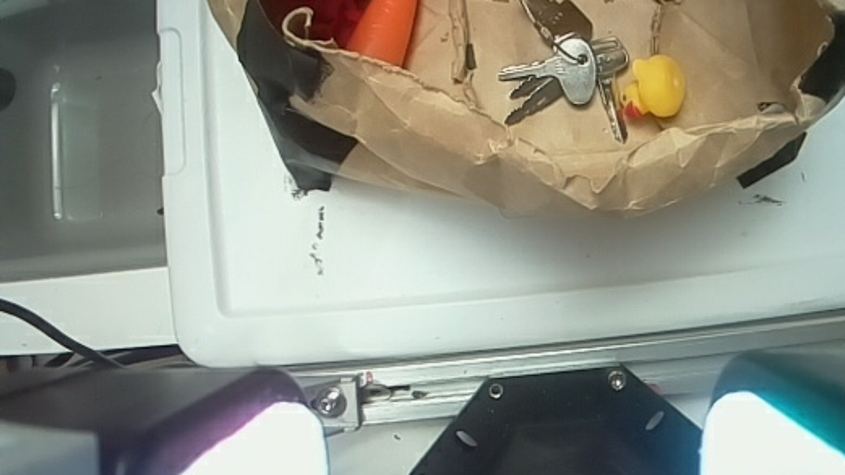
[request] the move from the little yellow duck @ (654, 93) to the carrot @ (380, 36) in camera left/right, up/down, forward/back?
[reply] Left: 13.5 cm, up: 2.8 cm and forward: 0.1 cm.
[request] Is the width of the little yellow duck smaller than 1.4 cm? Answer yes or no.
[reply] No.
